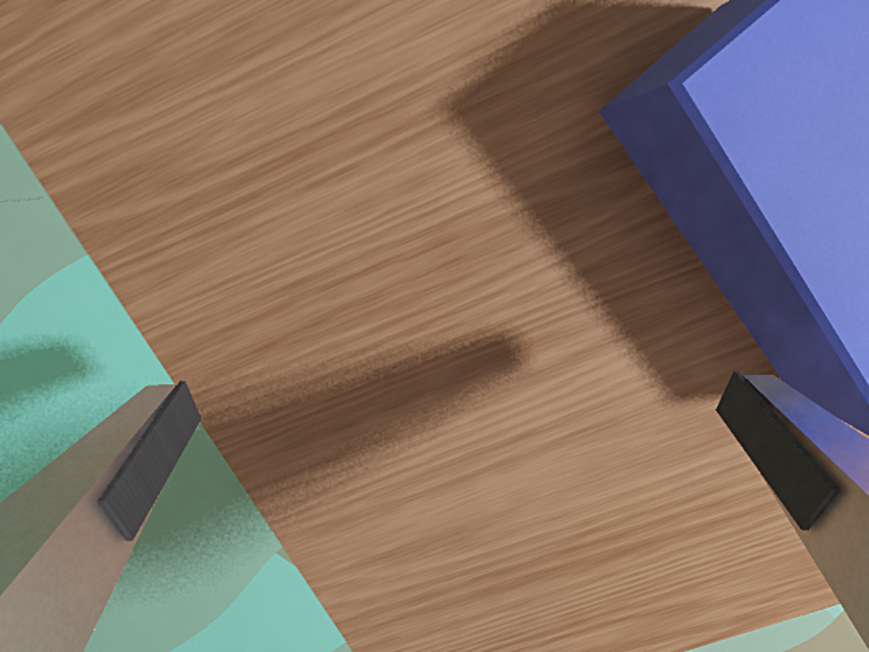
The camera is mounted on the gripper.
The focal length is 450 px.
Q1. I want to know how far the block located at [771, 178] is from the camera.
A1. 0.082 m

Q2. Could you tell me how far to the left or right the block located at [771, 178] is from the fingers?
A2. 0.056 m right

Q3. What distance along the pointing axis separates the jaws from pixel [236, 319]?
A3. 0.036 m

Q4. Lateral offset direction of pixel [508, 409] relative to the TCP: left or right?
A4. Right

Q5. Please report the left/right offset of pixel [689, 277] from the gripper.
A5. 0.065 m right

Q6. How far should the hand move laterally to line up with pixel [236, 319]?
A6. 0.060 m left

